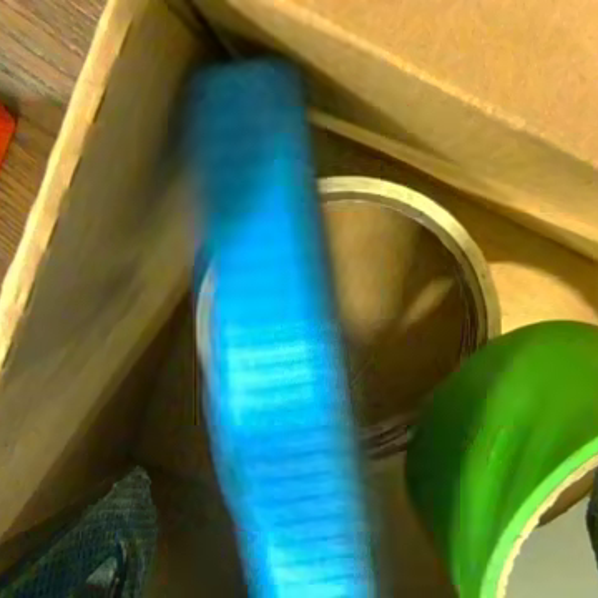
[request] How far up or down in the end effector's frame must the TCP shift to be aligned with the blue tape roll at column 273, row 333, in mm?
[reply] Up: 23 mm.
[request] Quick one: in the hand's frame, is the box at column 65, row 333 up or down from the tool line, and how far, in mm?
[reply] Up: 24 mm.
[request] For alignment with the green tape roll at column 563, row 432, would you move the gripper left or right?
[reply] Right.
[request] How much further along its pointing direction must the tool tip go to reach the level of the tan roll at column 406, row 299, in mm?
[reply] Roughly 93 mm.
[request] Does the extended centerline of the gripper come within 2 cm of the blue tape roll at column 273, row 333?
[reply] No.
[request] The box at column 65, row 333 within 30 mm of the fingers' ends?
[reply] No.
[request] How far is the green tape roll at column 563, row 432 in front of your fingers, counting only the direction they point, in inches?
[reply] Roughly 1.0 in.
